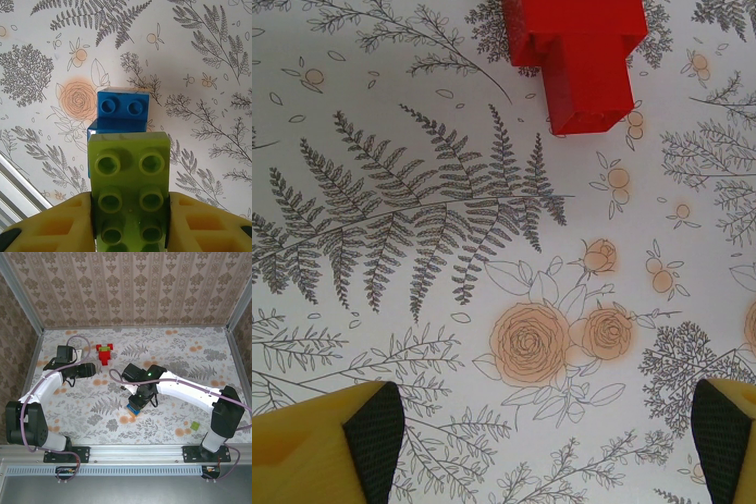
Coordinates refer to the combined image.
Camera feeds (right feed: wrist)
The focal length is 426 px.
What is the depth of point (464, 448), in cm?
19.3
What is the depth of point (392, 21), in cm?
20.6
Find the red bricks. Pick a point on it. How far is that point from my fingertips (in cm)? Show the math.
Where the fingertips would meet: at (547, 399), depth ≈ 9.4 cm
Red bricks: at (572, 49), depth ≈ 19.7 cm
Ahead = object depth - fingertip depth = 19.7 - 9.4 = 10.3 cm
Right of the fingertips ≈ 1.4 cm
Down from the fingertips ≈ -12.5 cm
Distance = √(ahead² + right² + down²) = √(10.3² + 1.4² + (-12.5)²) = 16.3 cm
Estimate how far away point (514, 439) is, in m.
0.200
